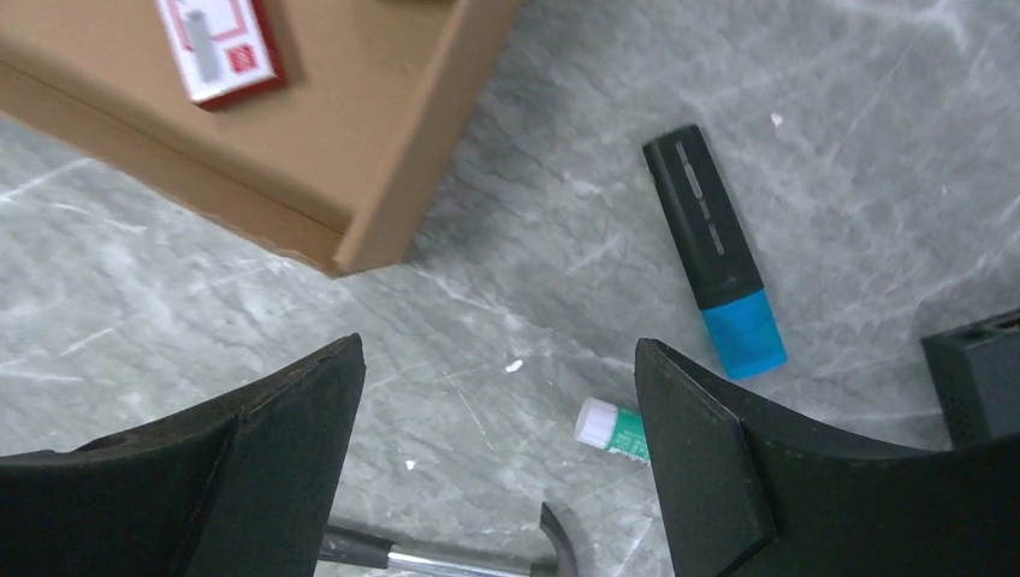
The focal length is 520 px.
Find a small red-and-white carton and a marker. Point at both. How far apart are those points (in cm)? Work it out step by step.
Small red-and-white carton: pixel (218, 29), depth ≈ 21.1 cm
Marker: pixel (728, 287), depth ≈ 21.0 cm
Gap across the image ≈ 23.3 cm
Depth gap = 21.1 − 21.0 = 0.1 cm
Total distance = √(gap across the image² + depth gap²) = √(23.3² + 0.1²) = 23.3 cm
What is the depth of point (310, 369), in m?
0.115
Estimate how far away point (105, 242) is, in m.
0.241
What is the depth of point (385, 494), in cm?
24.4
